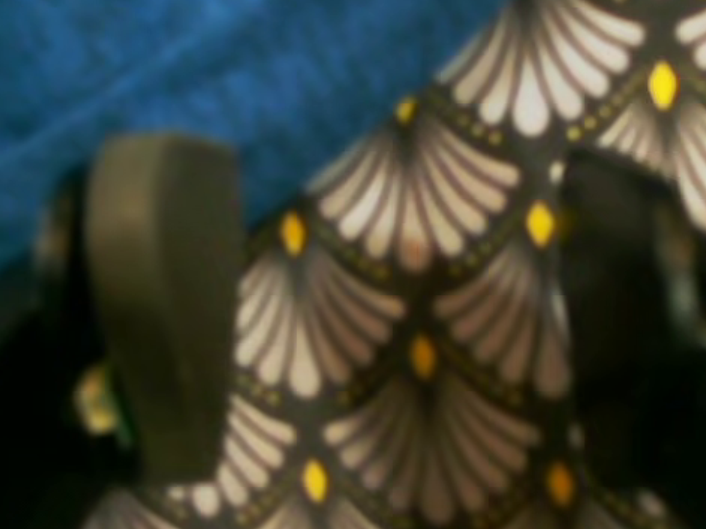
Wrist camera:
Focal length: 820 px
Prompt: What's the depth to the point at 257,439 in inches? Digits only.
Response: 5.3

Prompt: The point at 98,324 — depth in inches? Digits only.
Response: 3.3

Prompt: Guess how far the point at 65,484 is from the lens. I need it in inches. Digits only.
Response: 3.4

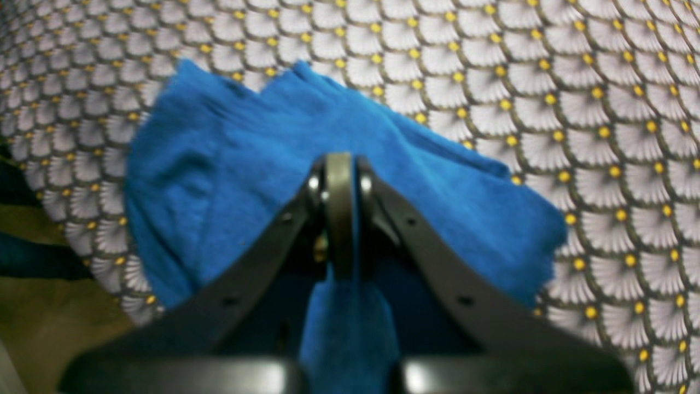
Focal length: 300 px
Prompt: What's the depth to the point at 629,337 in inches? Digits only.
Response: 6.5

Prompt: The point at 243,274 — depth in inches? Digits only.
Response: 2.6

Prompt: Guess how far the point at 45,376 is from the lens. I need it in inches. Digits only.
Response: 36.8

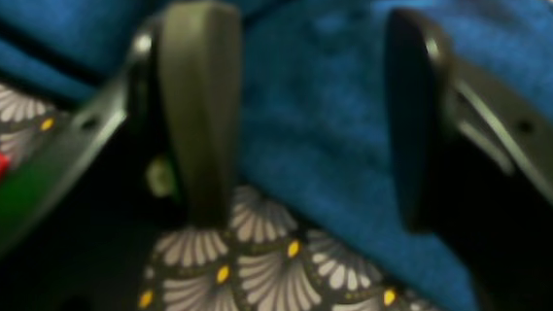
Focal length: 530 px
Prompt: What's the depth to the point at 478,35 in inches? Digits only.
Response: 8.3

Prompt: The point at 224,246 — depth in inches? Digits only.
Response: 8.2

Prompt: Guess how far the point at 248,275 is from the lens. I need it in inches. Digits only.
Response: 8.1

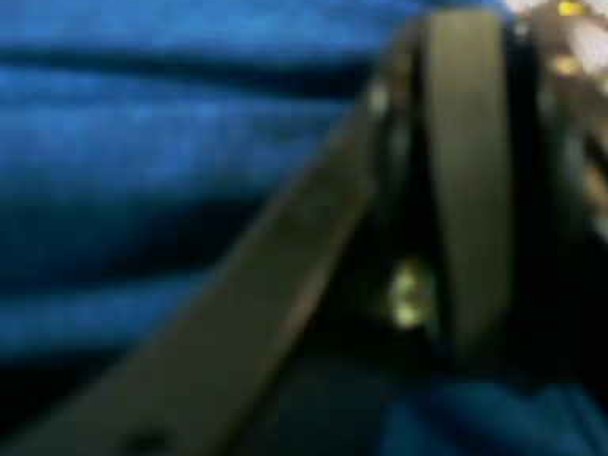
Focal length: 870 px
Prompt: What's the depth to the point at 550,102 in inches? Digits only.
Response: 3.8

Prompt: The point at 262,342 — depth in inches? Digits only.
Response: 2.8

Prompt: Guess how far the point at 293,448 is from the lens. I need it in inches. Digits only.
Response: 2.8

